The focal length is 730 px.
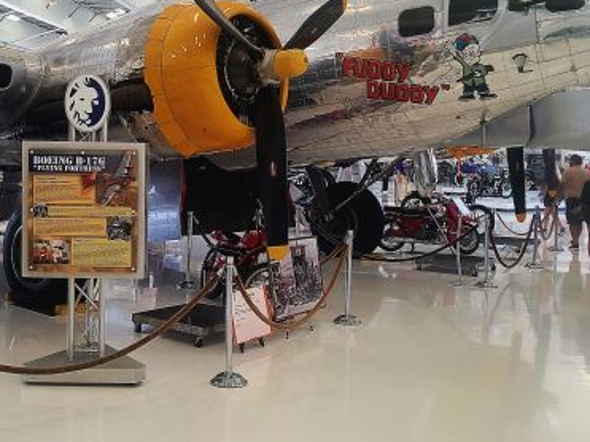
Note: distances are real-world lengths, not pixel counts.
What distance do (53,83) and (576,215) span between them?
1070 centimetres

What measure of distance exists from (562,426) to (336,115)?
336 cm

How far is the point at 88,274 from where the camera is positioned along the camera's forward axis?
5140 millimetres

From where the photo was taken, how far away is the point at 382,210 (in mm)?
12485

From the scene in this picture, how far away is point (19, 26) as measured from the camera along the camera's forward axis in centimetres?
2714

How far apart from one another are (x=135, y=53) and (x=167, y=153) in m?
0.96

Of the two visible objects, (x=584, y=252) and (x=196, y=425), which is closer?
(x=196, y=425)

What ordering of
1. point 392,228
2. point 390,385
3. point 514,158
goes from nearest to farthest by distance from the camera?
1. point 390,385
2. point 514,158
3. point 392,228

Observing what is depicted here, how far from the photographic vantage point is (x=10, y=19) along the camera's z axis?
26.3 metres

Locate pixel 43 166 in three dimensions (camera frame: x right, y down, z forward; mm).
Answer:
(-1838, -400, 5133)

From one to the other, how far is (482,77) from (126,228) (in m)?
3.50

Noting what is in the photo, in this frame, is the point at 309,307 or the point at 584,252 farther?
the point at 584,252

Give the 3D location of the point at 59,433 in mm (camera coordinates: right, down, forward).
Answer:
(-1382, 1248, 4171)

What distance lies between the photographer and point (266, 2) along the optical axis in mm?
7524

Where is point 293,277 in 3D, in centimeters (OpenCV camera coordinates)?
(-3, 53, 687)

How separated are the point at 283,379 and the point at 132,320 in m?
2.12

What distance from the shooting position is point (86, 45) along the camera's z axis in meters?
6.88

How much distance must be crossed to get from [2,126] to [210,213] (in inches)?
97.0

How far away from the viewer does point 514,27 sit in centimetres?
651

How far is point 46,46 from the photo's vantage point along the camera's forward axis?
25.0 ft

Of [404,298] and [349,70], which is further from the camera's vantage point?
[404,298]

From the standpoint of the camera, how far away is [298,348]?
6.35 metres

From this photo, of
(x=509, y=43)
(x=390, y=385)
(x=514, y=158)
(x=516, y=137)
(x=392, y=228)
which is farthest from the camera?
(x=392, y=228)
